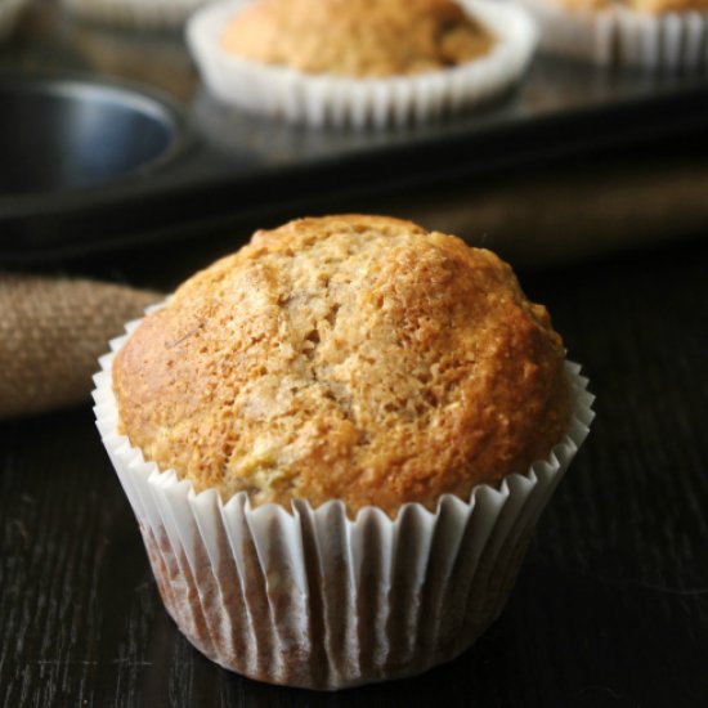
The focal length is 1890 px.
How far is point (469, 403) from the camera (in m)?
0.274
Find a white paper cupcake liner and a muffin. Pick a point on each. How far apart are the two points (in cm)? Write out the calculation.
White paper cupcake liner: pixel (334, 564), depth ≈ 27.4 cm
Muffin: pixel (339, 447), depth ≈ 26.9 cm
Offset across the image ≈ 1.7 cm
Depth offset = 27.4 - 26.9 = 0.5 cm
Total distance = √(offset across the image² + depth offset²) = √(1.7² + 0.5²) = 1.8 cm
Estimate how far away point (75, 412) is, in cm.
36.7
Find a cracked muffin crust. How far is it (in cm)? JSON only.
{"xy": [345, 370], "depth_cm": 27.6}
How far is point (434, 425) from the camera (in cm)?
27.3
